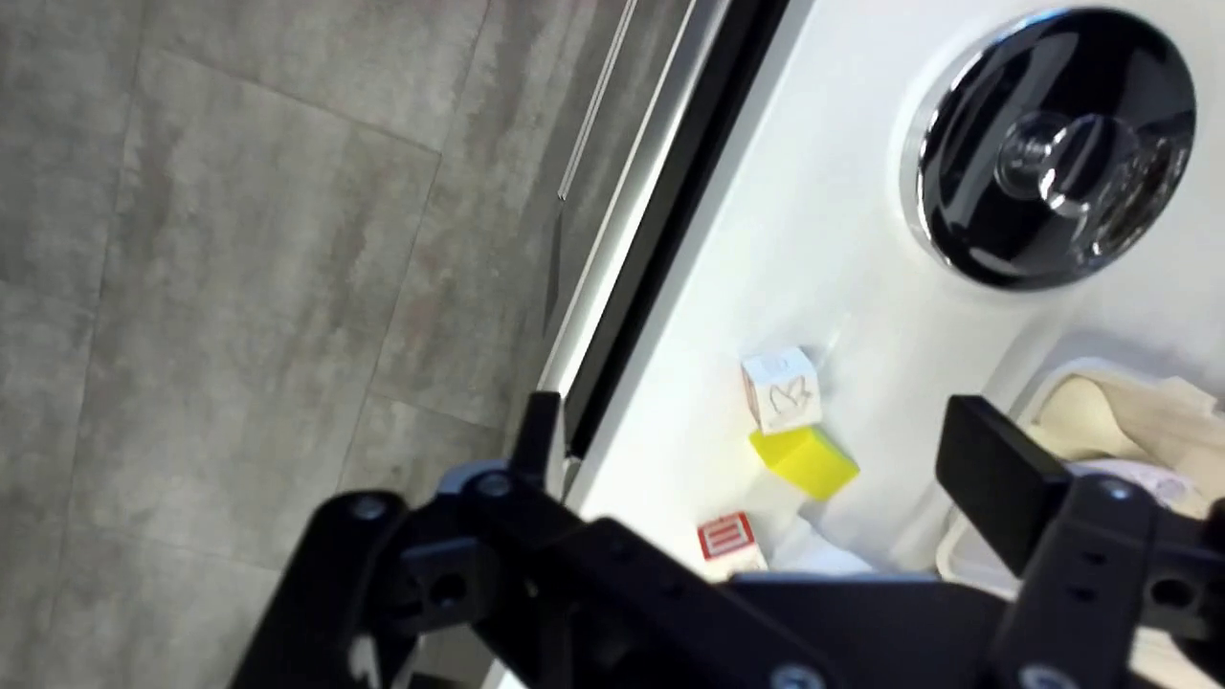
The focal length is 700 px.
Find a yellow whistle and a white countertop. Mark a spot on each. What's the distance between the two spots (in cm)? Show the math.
Yellow whistle: at (805, 460), depth ≈ 36.1 cm
White countertop: at (909, 353), depth ≈ 36.3 cm
Difference across the image ≈ 7.7 cm
Depth difference = 36.3 - 36.1 = 0.2 cm
Total distance = √(difference across the image² + depth difference²) = √(7.7² + 0.2²) = 7.7 cm
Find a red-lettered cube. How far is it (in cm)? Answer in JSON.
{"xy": [725, 537], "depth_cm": 38.0}
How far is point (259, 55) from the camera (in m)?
1.061
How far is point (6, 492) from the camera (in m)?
1.313
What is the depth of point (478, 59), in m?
1.082
